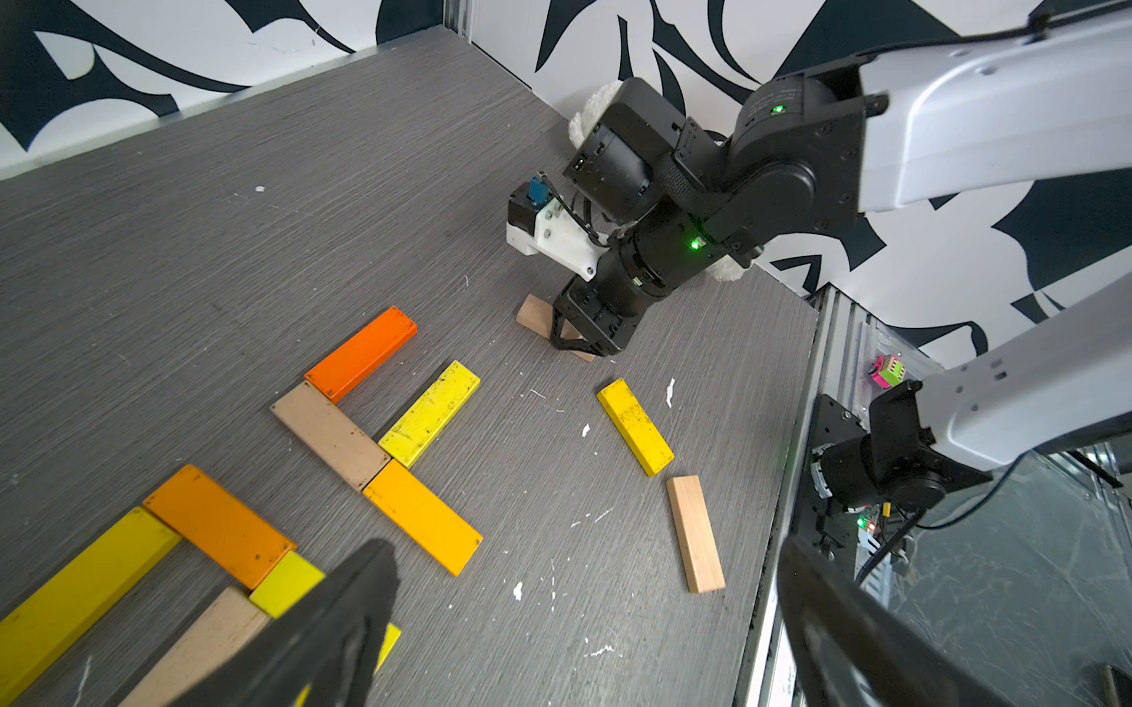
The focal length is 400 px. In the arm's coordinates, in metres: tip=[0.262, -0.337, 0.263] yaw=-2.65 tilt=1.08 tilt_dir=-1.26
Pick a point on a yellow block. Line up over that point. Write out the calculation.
Yellow block: pixel (407, 440)
Spot straight below the gripper: (472, 601)
Offset right in the image ≈ -0.066 m
Offset up in the image ≈ 0.103 m
Image right, in the arm's axes = (cos(yaw), sin(yaw)) = (cos(-2.65), sin(-2.65)) = (-0.882, -0.472)
Image up, in the arm's axes = (-sin(yaw), cos(yaw)) = (0.472, -0.882)
Move = offset right · image right + offset up · image up = -0.066 · (-0.882, -0.472) + 0.103 · (0.472, -0.882) = (0.107, -0.060) m
Target = tip + move = (0.262, -0.337) + (0.107, -0.060) = (0.369, -0.397) m
Distance to move = √(0.107² + (-0.060)²) = 0.123 m
Lined up before the move (within 0.02 m)? 0.123 ≥ 0.02, so no
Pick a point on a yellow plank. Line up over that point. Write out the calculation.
Yellow plank: pixel (638, 430)
Spot straight below the gripper: (472, 601)
Offset right in the image ≈ 0.141 m
Offset up in the image ≈ 0.134 m
Image right, in the arm's axes = (cos(yaw), sin(yaw)) = (cos(-2.65), sin(-2.65)) = (-0.882, -0.472)
Image up, in the arm's axes = (-sin(yaw), cos(yaw)) = (0.472, -0.882)
Move = offset right · image right + offset up · image up = 0.141 · (-0.882, -0.472) + 0.134 · (0.472, -0.882) = (-0.061, -0.185) m
Target = tip + move = (0.262, -0.337) + (-0.061, -0.185) = (0.201, -0.522) m
Distance to move = √((-0.061)² + (-0.185)²) = 0.195 m
Lined up before the move (within 0.02 m)? 0.195 ≥ 0.02, so no
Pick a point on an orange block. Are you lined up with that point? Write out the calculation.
Orange block: pixel (198, 509)
Spot straight below the gripper: (472, 601)
Offset right in the image ≈ -0.182 m
Offset up in the image ≈ 0.046 m
Image right, in the arm's axes = (cos(yaw), sin(yaw)) = (cos(-2.65), sin(-2.65)) = (-0.882, -0.472)
Image up, in the arm's axes = (-sin(yaw), cos(yaw)) = (0.472, -0.882)
Move = offset right · image right + offset up · image up = -0.182 · (-0.882, -0.472) + 0.046 · (0.472, -0.882) = (0.182, 0.045) m
Target = tip + move = (0.262, -0.337) + (0.182, 0.045) = (0.444, -0.292) m
Distance to move = √(0.182² + 0.045²) = 0.187 m
Lined up (within 0.02 m)? 0.187 ≥ 0.02, so no
